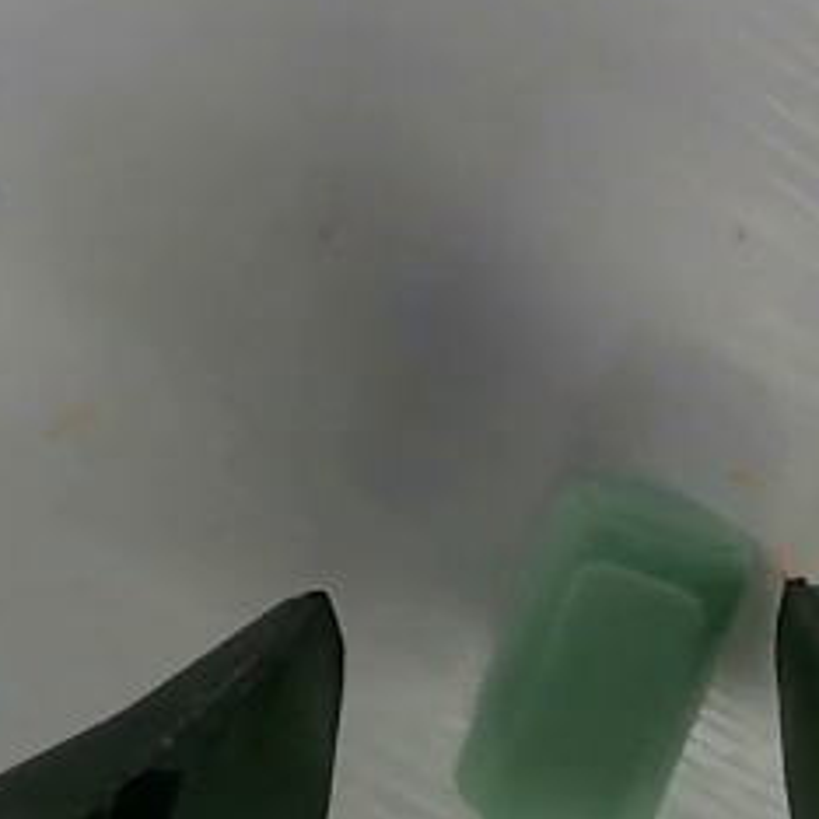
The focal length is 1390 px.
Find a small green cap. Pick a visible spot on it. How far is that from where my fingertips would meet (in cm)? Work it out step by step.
Where the fingertips would meet: pixel (556, 620), depth ≈ 14.9 cm
Small green cap: pixel (600, 680), depth ≈ 15.9 cm
Ahead = object depth − fingertip depth = 15.9 − 14.9 = 1.0 cm
Right of the fingertips ≈ 0.5 cm
Down from the fingertips ≈ 0.8 cm
Distance = √(ahead² + right² + down²) = √(1.0² + 0.5² + 0.8²) = 1.4 cm
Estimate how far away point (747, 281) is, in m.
0.15
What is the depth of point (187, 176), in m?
0.15
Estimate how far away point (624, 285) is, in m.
0.15
